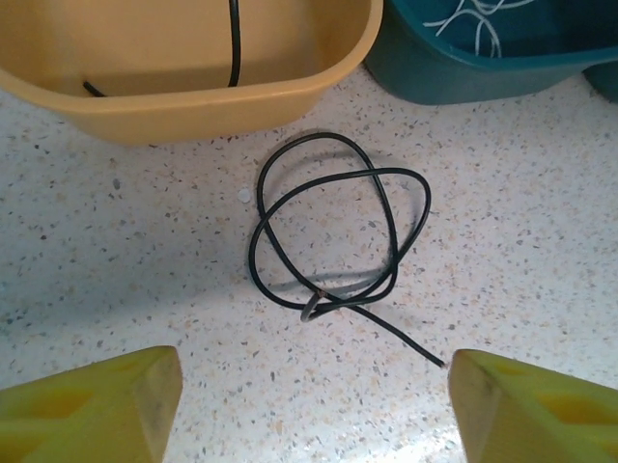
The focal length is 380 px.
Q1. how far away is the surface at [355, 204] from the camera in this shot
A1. 213 millimeters from the camera.

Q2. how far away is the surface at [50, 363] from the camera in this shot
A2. 170 millimeters from the camera.

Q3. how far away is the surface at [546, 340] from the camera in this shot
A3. 224 millimeters from the camera.

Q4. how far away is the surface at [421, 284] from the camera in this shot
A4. 214 millimeters from the camera.

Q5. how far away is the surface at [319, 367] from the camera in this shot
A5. 194 millimeters from the camera.

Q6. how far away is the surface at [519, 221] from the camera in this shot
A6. 234 millimeters from the camera.

